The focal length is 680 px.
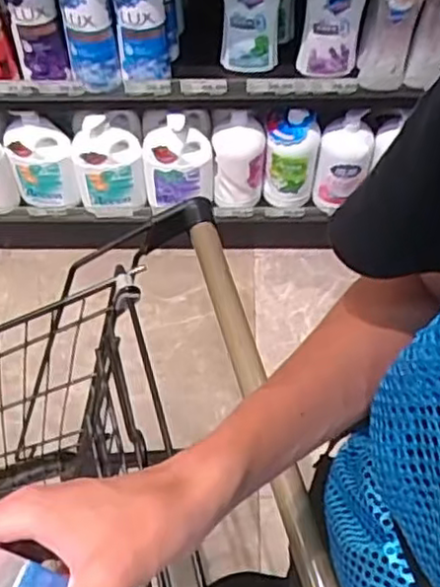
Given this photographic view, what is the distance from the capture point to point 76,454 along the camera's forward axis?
1.039m

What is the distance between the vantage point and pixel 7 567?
0.280 m

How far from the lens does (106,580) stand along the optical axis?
279 mm

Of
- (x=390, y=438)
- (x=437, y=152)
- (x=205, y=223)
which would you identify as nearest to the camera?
(x=437, y=152)

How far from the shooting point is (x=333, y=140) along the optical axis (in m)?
1.509

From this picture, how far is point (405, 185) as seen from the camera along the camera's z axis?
294 millimetres

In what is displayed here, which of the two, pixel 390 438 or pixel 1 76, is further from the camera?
pixel 1 76

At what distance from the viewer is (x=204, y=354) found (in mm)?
1585

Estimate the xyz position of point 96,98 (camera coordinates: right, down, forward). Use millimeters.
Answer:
(-251, -395, 1370)

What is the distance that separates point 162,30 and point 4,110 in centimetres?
37.3

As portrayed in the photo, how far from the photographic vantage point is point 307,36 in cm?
134.3

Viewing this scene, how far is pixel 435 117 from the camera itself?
0.269 m

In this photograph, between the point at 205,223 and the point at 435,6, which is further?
the point at 435,6

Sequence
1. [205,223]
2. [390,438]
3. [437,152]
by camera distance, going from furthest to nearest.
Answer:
[205,223], [390,438], [437,152]

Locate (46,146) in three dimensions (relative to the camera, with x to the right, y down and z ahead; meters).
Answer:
(-0.382, -0.323, 1.487)

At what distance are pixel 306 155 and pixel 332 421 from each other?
3.991 ft

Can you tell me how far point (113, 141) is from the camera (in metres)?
1.503

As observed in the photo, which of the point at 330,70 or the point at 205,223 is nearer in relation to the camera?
the point at 205,223

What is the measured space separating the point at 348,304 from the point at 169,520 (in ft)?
0.571

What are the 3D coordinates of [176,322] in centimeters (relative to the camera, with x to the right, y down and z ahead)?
(-10.7, 6.9, 163.6)

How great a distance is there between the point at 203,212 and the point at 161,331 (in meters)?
0.960

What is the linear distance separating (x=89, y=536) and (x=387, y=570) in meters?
0.226

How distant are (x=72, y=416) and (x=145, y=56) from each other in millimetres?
727
